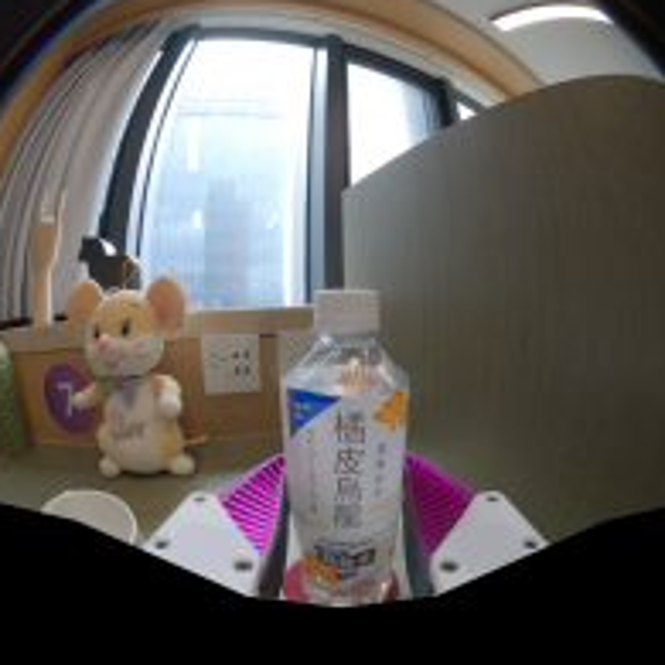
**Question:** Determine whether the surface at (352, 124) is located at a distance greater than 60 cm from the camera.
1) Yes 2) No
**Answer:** 1) Yes

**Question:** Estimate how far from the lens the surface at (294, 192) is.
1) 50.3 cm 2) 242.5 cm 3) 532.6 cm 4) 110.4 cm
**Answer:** 4) 110.4 cm

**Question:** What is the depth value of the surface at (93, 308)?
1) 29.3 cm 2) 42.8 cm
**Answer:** 1) 29.3 cm

